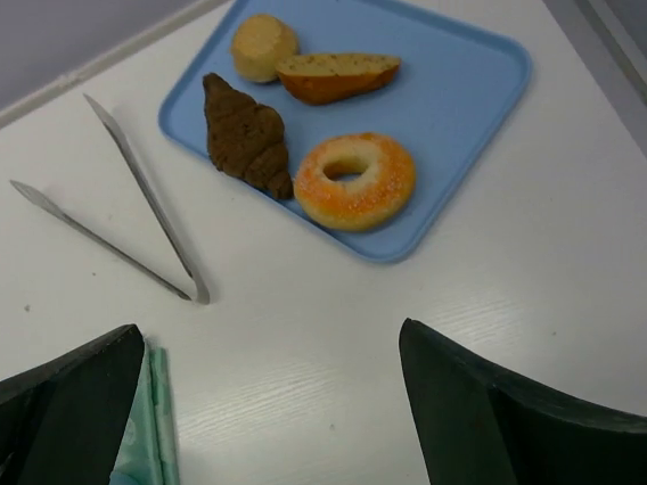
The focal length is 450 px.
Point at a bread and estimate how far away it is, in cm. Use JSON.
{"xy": [318, 79], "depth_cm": 38.3}
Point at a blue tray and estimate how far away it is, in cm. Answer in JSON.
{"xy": [461, 79], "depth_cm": 37.8}
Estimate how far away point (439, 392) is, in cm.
11.4
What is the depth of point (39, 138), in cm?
54.8
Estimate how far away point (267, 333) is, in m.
0.384
